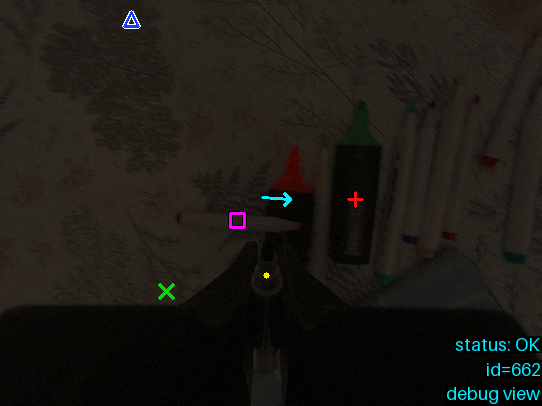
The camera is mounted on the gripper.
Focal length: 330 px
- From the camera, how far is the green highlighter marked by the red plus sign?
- Around 198 mm.
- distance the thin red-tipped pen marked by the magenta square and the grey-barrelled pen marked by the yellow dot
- Estimated: 111 mm.
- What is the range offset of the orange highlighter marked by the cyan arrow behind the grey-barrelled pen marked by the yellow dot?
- Close to 102 mm.
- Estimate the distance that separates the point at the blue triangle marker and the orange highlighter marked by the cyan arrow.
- 158 mm
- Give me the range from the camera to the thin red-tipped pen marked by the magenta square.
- I'd say 206 mm.
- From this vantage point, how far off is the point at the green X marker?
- It's 229 mm away.
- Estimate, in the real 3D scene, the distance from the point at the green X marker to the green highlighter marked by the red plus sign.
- My estimate is 141 mm.
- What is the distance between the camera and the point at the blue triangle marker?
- I'd estimate 216 mm.
